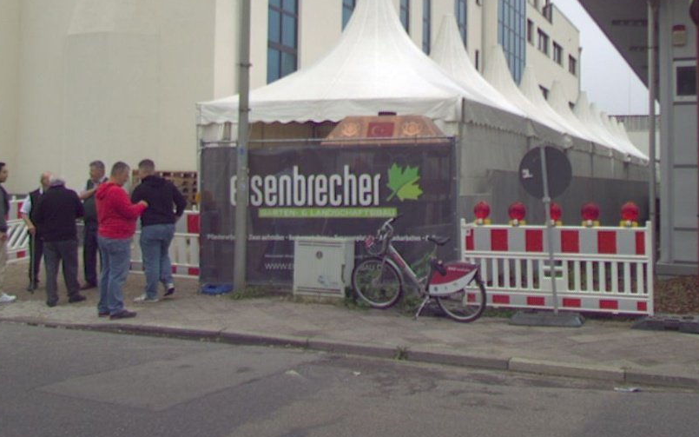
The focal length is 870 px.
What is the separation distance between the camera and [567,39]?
60.0 metres

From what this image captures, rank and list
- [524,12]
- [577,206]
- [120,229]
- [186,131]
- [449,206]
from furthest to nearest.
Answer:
[524,12]
[577,206]
[186,131]
[449,206]
[120,229]

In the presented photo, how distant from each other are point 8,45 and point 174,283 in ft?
38.8

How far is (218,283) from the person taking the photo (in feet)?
37.3

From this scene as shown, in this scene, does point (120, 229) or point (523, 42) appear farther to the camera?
point (523, 42)

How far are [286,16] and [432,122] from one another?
8.57 m

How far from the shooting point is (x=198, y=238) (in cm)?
1166

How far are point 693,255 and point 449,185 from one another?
18.2 feet

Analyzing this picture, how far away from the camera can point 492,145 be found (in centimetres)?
1571

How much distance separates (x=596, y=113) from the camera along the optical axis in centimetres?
4529

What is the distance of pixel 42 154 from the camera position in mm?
20132

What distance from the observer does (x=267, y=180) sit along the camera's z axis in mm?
11158

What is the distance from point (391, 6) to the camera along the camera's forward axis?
55.7ft

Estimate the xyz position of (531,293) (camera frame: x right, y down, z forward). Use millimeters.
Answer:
(2573, 1011, 12372)

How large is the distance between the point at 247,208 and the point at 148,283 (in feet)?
5.08

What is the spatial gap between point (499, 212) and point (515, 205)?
1.18 metres

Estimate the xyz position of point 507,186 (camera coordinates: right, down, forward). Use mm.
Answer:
(2826, -570, 15457)

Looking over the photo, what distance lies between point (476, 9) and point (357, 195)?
2866 cm

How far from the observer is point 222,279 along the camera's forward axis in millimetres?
11439

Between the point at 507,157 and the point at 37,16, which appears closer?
the point at 507,157

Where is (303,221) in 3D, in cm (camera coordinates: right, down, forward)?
(-59, 3, 1109)

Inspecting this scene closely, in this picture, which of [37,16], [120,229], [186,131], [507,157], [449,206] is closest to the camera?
[120,229]

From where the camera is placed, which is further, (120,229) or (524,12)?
(524,12)
